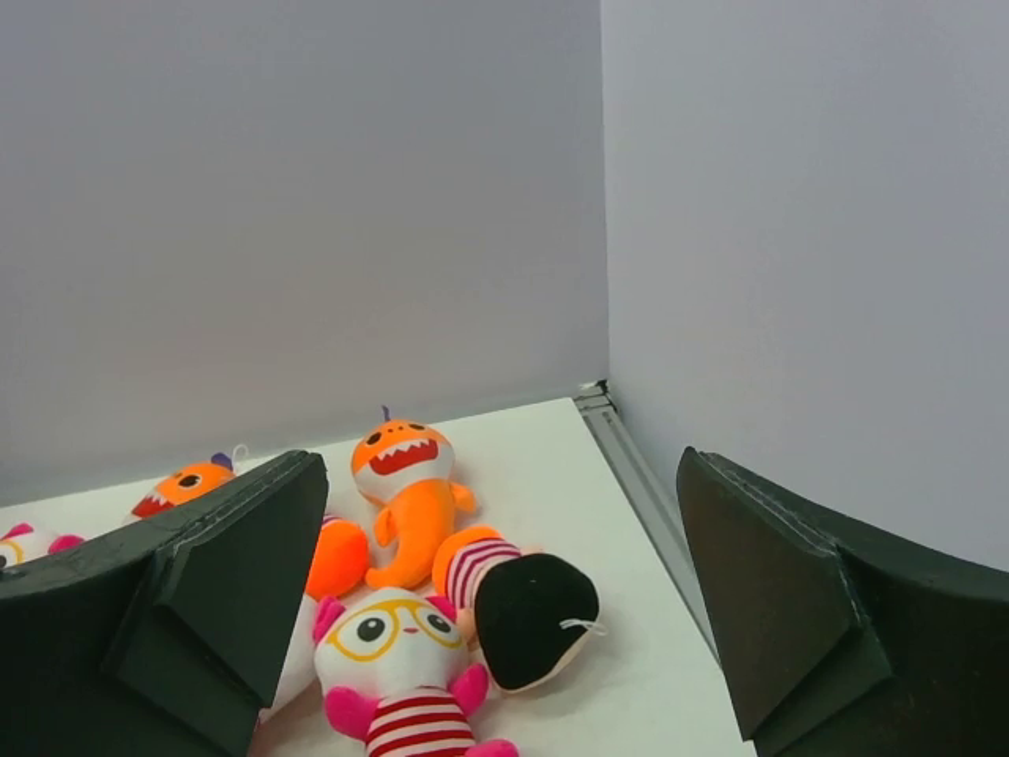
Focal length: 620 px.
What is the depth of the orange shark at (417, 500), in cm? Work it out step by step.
Actual span ≈ 10.6 cm
Opposite edges: (379, 506), (472, 494)
Span in the image = √((472 - 379)² + (506 - 494)²) = 94 px
Distance from the camera = focal length × actual span / span in the image = 620 × 10.6 / 94 = 69.9 cm
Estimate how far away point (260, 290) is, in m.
0.795
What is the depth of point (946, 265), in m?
0.326
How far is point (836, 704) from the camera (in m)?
0.079
